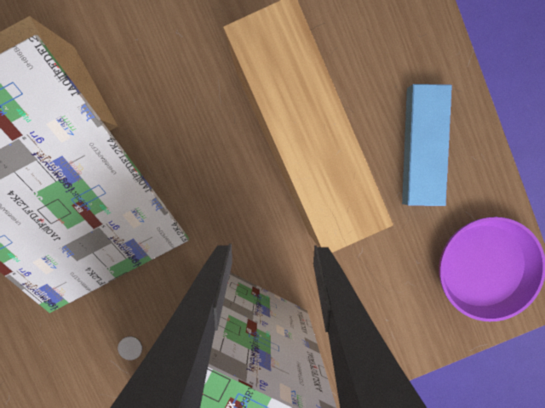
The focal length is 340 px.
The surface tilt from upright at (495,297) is 90°.
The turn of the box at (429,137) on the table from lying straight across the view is 89°.
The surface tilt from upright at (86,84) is 0°.
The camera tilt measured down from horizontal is 86°.
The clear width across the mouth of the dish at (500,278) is 86 mm.
